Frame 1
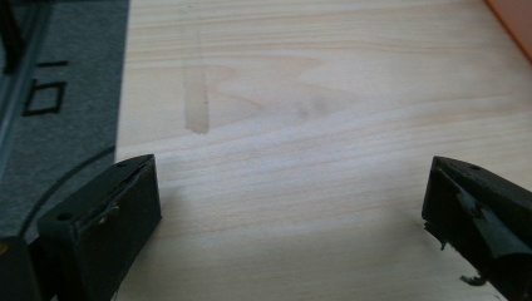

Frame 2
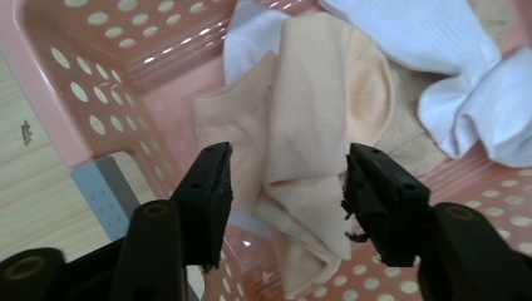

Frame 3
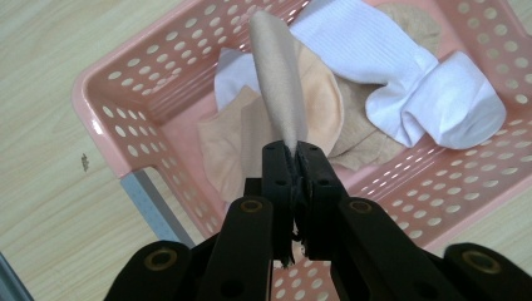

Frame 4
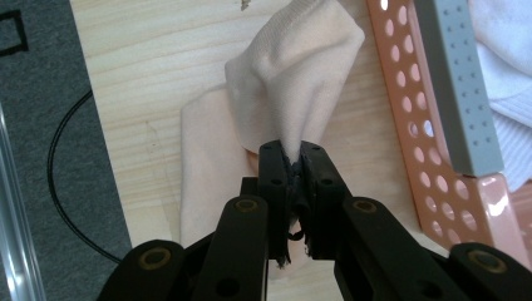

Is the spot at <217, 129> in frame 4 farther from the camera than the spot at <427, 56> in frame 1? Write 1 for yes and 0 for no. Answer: 1
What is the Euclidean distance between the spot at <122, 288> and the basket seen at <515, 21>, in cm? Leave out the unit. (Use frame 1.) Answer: 20.5
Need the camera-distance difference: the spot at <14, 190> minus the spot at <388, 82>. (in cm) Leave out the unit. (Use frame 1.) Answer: 60.3
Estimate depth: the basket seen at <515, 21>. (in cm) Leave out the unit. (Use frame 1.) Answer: 13.2
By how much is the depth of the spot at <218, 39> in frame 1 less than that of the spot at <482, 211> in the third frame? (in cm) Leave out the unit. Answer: 3.5
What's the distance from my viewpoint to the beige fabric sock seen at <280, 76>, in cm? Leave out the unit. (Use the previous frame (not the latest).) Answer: 12.7
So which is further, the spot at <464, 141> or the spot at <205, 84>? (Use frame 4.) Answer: spot at <205, 84>
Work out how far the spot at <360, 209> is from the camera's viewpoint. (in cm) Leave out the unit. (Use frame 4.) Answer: 7.4
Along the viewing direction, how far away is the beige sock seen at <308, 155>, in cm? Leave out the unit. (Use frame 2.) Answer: 12.9
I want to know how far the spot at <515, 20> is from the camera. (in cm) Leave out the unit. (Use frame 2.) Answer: 19.8
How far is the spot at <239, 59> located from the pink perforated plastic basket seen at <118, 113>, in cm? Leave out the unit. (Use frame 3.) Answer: 10.2
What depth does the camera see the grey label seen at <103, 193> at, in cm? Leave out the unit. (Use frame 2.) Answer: 10.3
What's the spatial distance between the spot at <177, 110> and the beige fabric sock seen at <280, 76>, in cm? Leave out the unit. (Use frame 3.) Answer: 14.5
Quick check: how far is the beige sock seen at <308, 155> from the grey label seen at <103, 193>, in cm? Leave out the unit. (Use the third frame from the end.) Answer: 8.7
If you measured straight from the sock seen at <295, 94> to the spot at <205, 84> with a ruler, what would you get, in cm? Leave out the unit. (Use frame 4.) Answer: 9.0
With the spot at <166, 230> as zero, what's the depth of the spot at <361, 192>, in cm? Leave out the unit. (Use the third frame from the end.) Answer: 2.5
